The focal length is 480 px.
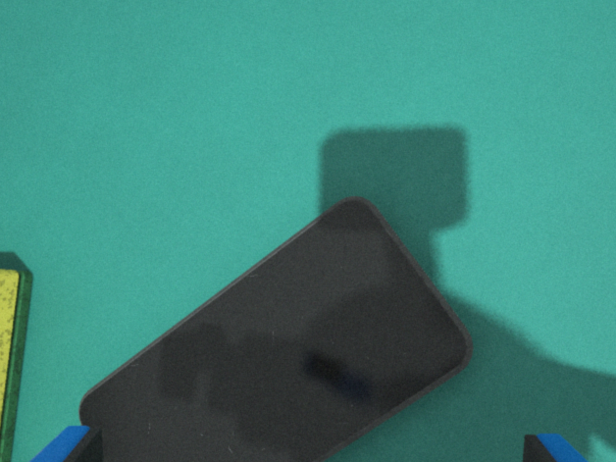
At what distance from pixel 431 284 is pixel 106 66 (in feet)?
0.57

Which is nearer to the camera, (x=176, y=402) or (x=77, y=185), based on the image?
(x=176, y=402)

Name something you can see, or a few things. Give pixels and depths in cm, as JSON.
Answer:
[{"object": "phone", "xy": [286, 355], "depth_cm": 16.7}]

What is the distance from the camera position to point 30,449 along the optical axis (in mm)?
203

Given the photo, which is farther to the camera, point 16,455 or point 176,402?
point 16,455

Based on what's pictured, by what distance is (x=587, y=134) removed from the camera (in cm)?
15.6

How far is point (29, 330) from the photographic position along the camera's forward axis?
0.21 metres

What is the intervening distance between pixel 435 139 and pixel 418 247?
0.04 metres

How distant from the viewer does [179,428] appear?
175 mm

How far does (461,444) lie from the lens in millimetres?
154

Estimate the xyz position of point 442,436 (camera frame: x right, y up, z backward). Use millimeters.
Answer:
(44, -67, -156)

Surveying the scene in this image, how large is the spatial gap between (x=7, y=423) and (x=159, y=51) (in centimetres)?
17.2

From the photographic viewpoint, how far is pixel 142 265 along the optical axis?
0.20 meters

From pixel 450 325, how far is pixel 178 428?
0.10 metres

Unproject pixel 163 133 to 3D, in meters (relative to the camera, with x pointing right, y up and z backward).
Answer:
(-0.062, 0.042, -0.206)

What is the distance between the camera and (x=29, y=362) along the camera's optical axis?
8.24 inches

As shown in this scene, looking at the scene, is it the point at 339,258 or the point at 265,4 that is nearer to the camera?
the point at 339,258

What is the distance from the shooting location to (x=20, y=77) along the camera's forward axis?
0.23 meters
